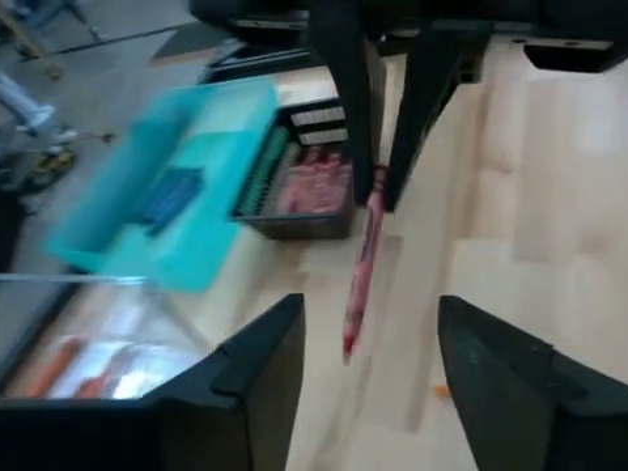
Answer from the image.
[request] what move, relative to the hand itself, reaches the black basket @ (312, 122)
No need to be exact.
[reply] left: 4 cm, up: 2 cm, forward: 37 cm
